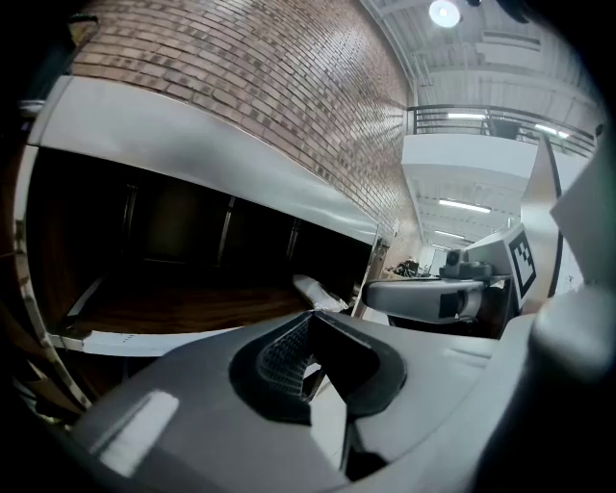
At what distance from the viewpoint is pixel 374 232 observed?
1.525ft

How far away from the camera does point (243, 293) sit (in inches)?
15.44

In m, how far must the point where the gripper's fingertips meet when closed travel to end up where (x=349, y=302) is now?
0.445

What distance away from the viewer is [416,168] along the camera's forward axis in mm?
2020

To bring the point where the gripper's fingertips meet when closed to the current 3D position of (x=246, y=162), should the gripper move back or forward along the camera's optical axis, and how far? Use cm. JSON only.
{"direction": "forward", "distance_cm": 4.4}

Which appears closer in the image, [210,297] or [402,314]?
[402,314]

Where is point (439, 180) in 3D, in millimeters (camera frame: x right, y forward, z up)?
(2393, 2023, 1163)

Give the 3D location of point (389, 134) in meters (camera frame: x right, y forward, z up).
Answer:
(1.107, 1.584, 1.515)

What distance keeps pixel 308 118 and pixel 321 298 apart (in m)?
0.993

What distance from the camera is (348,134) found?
1.023 m

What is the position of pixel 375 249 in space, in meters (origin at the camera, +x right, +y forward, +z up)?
(0.253, 0.525, -0.024)

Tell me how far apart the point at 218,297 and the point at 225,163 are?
0.329 m

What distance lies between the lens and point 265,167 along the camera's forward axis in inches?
6.77

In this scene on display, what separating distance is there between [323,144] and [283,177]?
35.48 inches

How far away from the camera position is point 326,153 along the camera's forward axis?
0.911 m

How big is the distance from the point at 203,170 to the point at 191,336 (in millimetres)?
248

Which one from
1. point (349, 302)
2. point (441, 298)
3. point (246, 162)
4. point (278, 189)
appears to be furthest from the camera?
point (349, 302)

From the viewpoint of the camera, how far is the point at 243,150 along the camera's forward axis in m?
0.148

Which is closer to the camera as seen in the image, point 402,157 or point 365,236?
point 365,236

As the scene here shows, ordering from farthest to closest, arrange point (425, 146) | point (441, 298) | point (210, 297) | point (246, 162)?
1. point (425, 146)
2. point (210, 297)
3. point (246, 162)
4. point (441, 298)

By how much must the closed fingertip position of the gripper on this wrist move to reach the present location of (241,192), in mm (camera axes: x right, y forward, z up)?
(-90, 51, 115)

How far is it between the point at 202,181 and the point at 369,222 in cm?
40.5

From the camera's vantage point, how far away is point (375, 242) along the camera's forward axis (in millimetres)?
494

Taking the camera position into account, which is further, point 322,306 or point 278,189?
point 322,306

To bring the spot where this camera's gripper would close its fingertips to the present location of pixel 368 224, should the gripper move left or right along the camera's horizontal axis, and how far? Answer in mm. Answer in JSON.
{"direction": "right", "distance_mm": 165}

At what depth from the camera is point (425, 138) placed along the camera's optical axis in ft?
5.752

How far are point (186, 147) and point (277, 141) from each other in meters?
0.710
